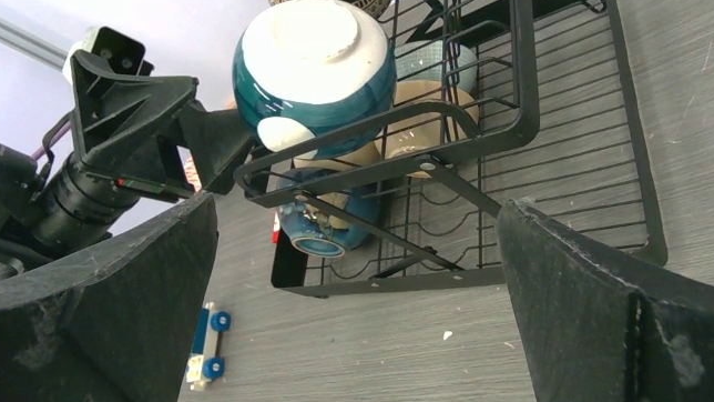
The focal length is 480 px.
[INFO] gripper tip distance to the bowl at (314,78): 15 centimetres
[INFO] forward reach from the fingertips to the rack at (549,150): 21 centimetres
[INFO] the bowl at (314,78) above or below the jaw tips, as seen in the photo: above
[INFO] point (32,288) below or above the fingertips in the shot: below
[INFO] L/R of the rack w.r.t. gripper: right
